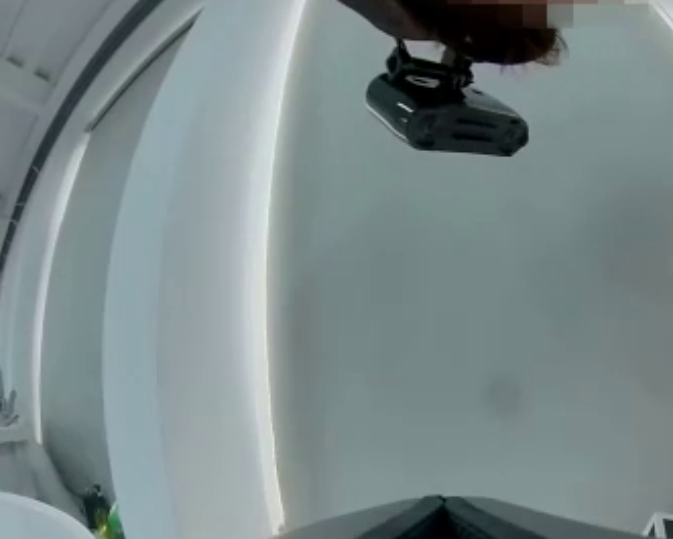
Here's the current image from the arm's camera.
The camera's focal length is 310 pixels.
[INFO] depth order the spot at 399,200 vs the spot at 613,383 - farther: spot at 399,200
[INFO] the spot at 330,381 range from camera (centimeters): 43
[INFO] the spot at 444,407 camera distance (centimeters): 33
